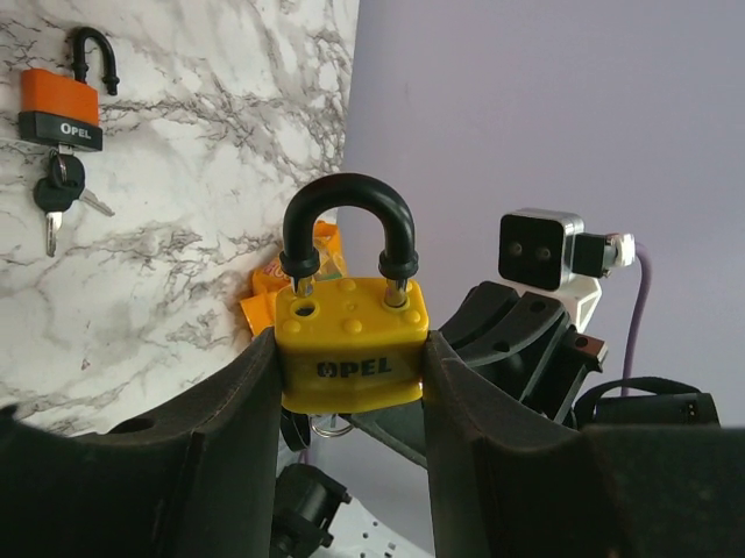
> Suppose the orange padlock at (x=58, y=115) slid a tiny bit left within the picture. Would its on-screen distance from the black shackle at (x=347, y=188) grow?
Yes
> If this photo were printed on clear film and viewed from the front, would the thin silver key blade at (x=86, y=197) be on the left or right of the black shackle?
Left
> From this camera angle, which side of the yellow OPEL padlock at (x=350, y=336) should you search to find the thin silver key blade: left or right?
Left
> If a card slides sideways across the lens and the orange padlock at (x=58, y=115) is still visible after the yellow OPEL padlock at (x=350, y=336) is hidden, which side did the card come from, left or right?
Right
